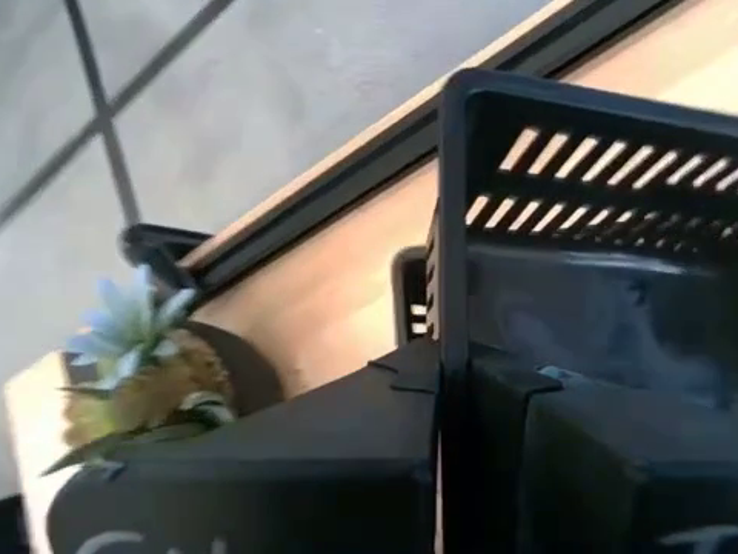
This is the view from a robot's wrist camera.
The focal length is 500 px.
the spot at (517, 413) vs the spot at (194, 45), which is further away

The spot at (194, 45) is farther.

Camera distance of the spot at (359, 236)?

It's about 11.9 inches away.

From this vantage point, how far off is the spot at (586, 331)?

Looks like 6.9 inches.

